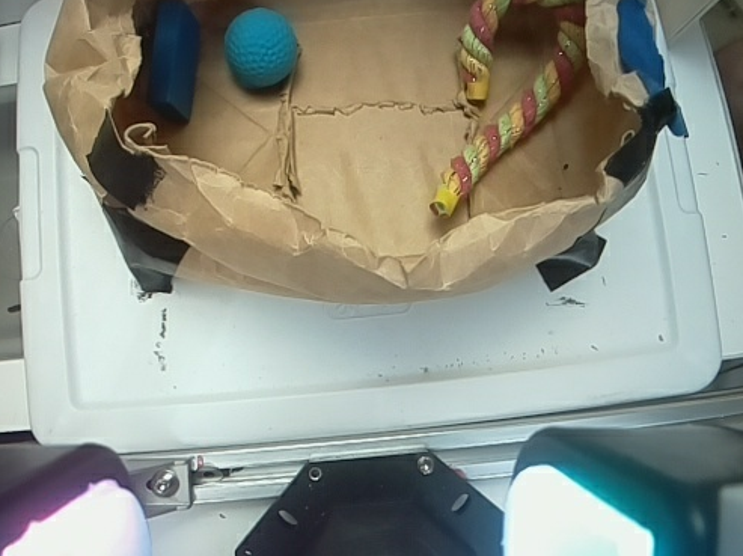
What's the ball's width, in cm? -> 4
How far do you reckon the blue block at pixel (172,59) is from the ball at pixel (259,47), in cm? -> 5
Estimate the camera's range to the blue block. Report lengths in cm. -> 27
